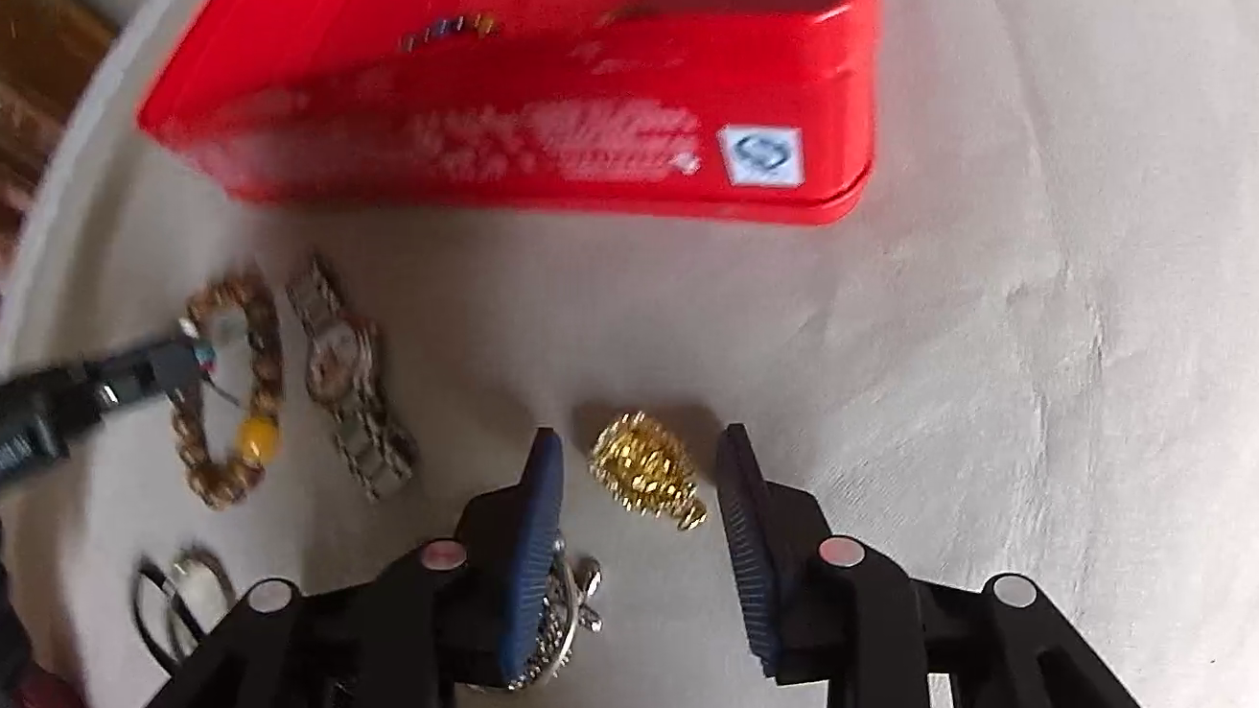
Operator: If you measured the gold ornament with a tape, what would you get along its longest side (mm)?
Robot: 31 mm.
Operator: The gold ornament width (mm)?
Robot: 20 mm.
Operator: I'd like the distance from the camera to the gold ornament. Give it in mm.
Robot: 123 mm.
